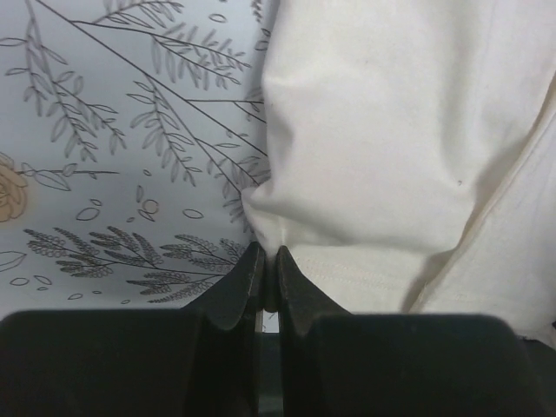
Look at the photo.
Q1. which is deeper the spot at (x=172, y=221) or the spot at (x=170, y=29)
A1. The spot at (x=172, y=221).

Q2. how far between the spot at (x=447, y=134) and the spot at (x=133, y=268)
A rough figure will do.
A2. 15 cm.

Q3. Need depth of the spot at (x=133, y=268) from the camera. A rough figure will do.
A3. 14 cm.

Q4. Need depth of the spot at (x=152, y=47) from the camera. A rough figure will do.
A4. 11 cm.

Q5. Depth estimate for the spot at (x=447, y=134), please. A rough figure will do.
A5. 15 cm.

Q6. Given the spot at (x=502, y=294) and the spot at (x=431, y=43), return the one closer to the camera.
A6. The spot at (x=431, y=43).

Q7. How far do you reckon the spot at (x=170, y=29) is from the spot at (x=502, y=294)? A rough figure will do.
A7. 22 cm.

